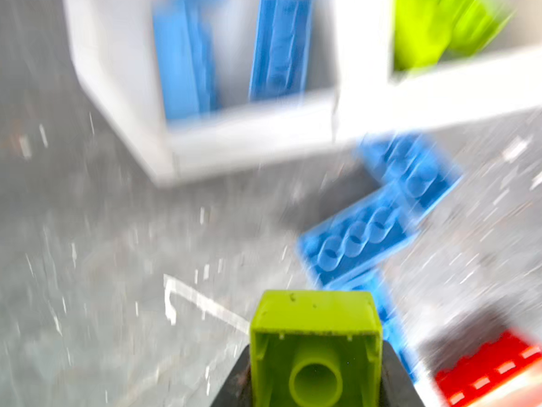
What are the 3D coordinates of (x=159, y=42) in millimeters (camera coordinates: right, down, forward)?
(-62, -86, 185)

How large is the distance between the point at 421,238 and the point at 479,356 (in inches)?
2.91

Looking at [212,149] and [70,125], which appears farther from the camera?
[70,125]

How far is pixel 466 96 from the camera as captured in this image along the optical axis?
0.149m

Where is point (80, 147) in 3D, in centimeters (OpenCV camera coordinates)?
(-12.5, -3.6, 23.0)

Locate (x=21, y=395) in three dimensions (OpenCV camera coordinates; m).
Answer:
(-0.160, 0.116, 0.236)

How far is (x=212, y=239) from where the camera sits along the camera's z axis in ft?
0.702

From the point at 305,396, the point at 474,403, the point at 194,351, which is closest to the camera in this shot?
the point at 305,396

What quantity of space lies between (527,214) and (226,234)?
0.645ft

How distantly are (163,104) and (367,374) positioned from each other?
0.542 feet

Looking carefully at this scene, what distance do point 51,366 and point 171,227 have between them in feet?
0.379

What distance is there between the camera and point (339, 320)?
2.97 inches

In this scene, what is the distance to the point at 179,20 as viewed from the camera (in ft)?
0.600

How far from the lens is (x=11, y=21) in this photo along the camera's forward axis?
0.238 m

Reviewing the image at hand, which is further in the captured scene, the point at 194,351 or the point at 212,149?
the point at 194,351

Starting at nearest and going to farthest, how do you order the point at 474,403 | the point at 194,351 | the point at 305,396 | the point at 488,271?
the point at 305,396 < the point at 474,403 < the point at 488,271 < the point at 194,351

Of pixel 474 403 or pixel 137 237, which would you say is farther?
pixel 137 237

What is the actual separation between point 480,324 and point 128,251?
0.233 meters

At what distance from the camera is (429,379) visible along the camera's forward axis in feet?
0.613

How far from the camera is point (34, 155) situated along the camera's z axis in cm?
23.5

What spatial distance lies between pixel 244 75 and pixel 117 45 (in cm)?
7.7

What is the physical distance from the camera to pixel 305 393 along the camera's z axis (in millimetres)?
75

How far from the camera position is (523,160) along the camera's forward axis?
0.178 metres
